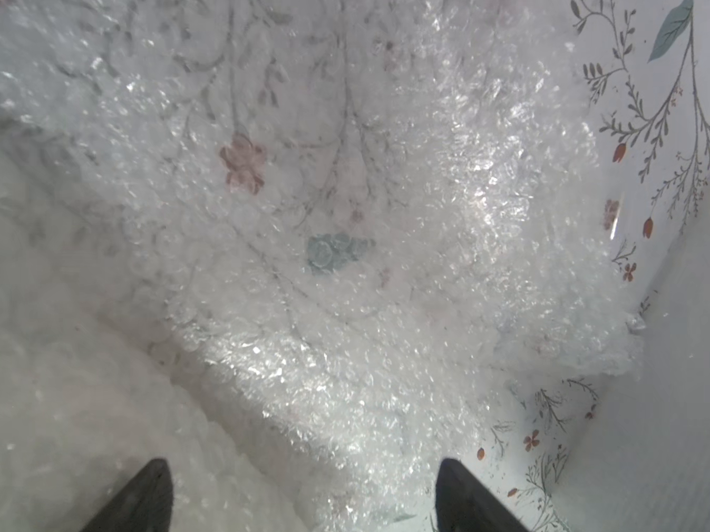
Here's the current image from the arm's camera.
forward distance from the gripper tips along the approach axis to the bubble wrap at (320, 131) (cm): 8
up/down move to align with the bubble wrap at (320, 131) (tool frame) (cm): up 7
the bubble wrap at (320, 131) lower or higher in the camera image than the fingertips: higher
